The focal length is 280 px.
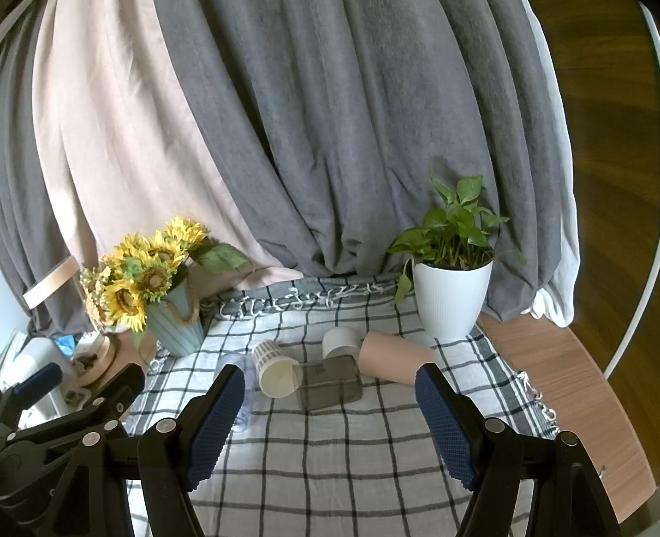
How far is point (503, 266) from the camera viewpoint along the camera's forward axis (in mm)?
478

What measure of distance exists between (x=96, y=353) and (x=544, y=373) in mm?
992

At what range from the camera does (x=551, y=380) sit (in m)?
0.333

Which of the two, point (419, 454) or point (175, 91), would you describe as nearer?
point (419, 454)

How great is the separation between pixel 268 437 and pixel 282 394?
80mm

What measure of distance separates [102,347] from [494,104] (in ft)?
3.275

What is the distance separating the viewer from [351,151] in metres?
0.443

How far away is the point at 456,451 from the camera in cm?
6.7

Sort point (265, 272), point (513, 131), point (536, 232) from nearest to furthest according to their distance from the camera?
1. point (513, 131)
2. point (536, 232)
3. point (265, 272)

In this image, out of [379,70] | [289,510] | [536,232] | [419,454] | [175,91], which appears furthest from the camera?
[175,91]

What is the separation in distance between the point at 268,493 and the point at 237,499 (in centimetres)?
4.5

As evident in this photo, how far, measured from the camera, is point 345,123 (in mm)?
419

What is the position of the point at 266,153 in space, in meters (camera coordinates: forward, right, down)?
(0.488, -0.116, -0.214)

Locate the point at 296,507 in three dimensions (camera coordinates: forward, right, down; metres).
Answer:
(0.254, -0.041, 0.288)

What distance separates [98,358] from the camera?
0.520m

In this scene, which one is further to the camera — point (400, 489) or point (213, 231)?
point (213, 231)

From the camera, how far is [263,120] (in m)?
0.463

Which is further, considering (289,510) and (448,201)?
(448,201)

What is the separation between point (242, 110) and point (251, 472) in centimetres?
56.7

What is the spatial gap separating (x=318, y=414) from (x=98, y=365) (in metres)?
0.574

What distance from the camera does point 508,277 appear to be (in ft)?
1.542

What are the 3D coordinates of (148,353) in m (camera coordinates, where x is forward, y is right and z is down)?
(0.567, -0.442, 0.198)

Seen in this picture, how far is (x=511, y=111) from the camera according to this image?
1.036 feet
